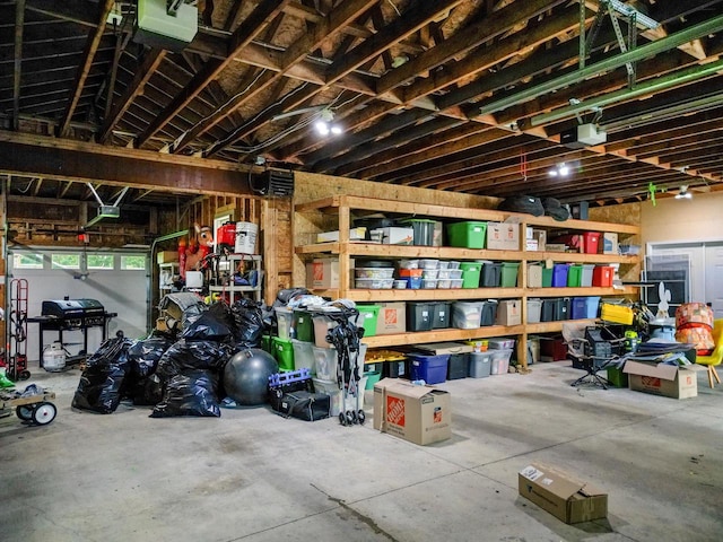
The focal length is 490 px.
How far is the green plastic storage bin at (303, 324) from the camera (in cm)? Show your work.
Edge pixels: (303, 310), (303, 341)
Real size ≈ 35.1 cm
Apparent size = 341 − 310 = 31 px
Depth = focal length × real size / apparent size = 490 × 35.1 / 31 = 554.8 cm
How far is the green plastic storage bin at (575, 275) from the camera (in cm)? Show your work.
Edge pixels: (576, 264), (573, 287)
Real size ≈ 40.1 cm
Apparent size = √((576 − 573)² + (287 − 264)²) = 23 px
Depth = focal length × real size / apparent size = 490 × 40.1 / 23 = 854.3 cm
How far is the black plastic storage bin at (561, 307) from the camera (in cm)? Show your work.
Edge pixels: (562, 297), (561, 320)
Real size ≈ 39.4 cm
Apparent size = √((562 − 561)² + (320 − 297)²) = 23 px
Depth = focal length × real size / apparent size = 490 × 39.4 / 23 = 839.4 cm
